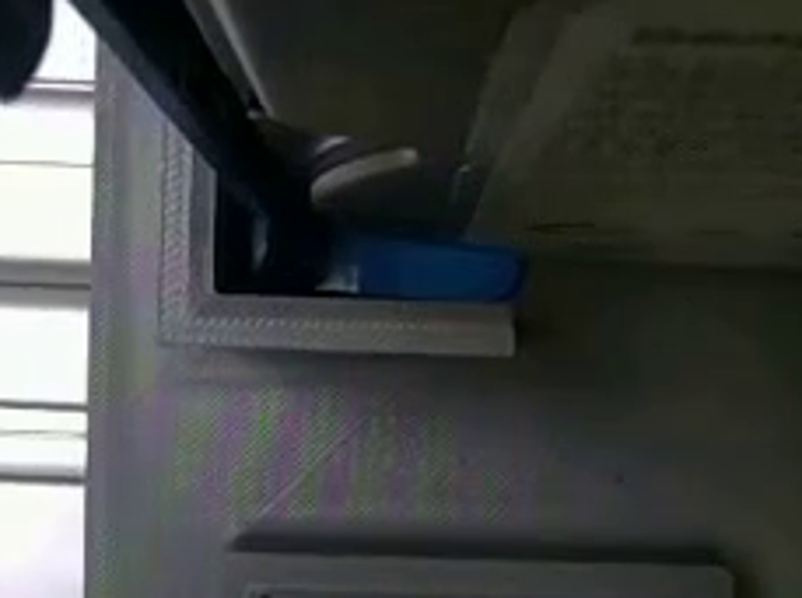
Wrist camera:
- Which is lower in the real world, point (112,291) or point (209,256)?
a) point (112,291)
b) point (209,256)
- a) point (112,291)
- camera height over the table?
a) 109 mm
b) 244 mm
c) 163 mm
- c) 163 mm
